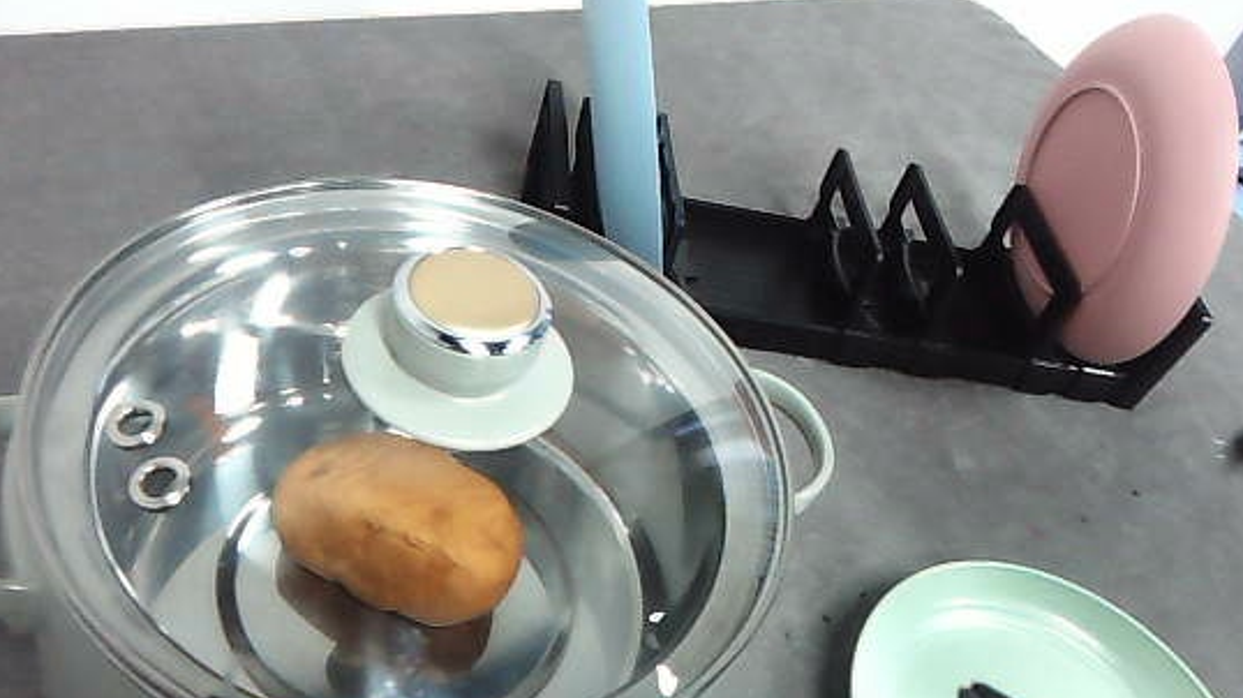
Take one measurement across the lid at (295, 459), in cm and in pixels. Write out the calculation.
Actual size ~ 23.7 cm
Edge pixels: (24, 408), (780, 552)
Size in the image = sqrt((780 - 24)**2 + (552 - 408)**2) = 770 px
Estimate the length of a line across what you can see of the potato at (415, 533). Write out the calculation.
Actual size ~ 8.9 cm
Edge pixels: (294, 462), (506, 586)
Size in the image = sqrt((506 - 294)**2 + (586 - 462)**2) = 246 px
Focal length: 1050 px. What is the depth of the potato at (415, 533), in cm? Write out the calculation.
Distance from the camera = focal length * actual size / size in the image = 1050 * 8.9 / 246 = 38.0 cm
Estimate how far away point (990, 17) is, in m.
1.062
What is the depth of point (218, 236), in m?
0.367
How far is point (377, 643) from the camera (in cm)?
39.5
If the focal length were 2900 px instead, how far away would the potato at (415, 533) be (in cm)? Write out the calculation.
Distance from the camera = focal length * actual size / size in the image = 2900 * 8.9 / 246 = 104.9 cm
